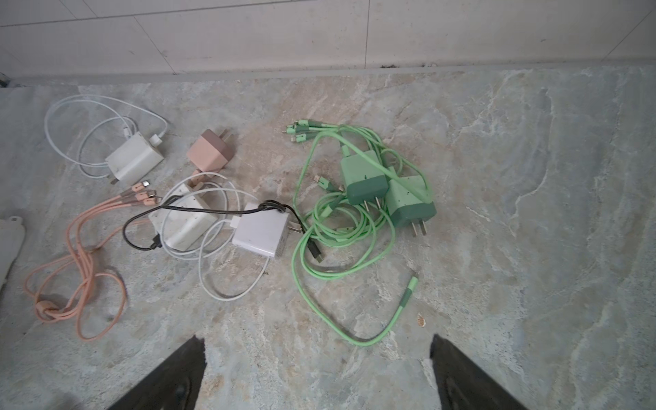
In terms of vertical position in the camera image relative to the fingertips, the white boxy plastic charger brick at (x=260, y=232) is further up.
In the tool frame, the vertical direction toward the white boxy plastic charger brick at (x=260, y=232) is down.
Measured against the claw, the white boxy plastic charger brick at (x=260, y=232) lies left.
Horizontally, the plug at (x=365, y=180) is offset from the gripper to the right.
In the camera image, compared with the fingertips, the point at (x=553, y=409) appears lower.
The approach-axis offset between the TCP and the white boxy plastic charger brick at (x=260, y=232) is 15.8 centimeters.
